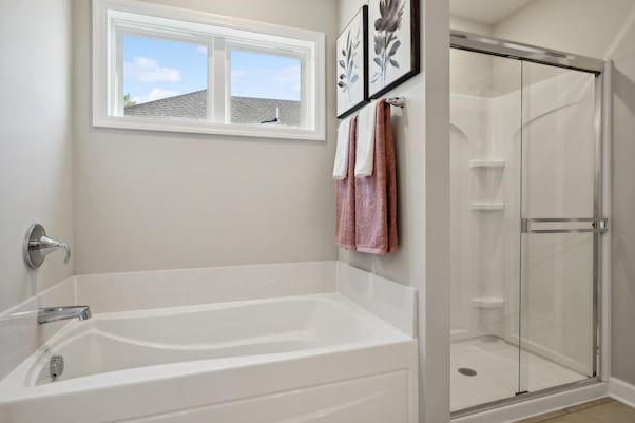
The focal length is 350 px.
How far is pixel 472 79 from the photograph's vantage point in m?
2.11

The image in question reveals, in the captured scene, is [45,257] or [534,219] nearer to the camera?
[45,257]

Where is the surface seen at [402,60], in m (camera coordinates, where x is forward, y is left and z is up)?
(1.61, -0.39, 0.70)

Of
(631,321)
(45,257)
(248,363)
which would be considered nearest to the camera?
(248,363)

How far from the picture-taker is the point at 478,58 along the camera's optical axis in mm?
1998

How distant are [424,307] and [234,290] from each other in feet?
4.04

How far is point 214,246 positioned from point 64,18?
1.43 m

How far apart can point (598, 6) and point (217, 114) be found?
8.29 ft

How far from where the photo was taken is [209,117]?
230 cm

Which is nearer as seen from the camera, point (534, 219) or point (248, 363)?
point (248, 363)

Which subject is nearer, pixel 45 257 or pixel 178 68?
pixel 45 257

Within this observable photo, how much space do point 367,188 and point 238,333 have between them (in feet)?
3.85

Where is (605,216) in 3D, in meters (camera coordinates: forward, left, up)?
(2.09, -1.75, -0.03)

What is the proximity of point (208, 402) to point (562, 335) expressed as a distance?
6.98 ft

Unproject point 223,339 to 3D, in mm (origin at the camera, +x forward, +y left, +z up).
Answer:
(2105, 557, -754)

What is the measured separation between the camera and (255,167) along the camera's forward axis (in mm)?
2279

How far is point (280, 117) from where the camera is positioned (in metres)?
2.46

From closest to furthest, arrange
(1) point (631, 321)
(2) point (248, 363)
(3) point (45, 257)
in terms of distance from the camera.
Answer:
(2) point (248, 363)
(3) point (45, 257)
(1) point (631, 321)

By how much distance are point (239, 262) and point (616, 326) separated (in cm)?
229

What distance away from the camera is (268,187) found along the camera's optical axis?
2308 millimetres

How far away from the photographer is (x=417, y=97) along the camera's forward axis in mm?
1574

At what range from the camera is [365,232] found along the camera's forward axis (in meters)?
1.84

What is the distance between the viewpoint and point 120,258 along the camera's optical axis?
2.06 meters
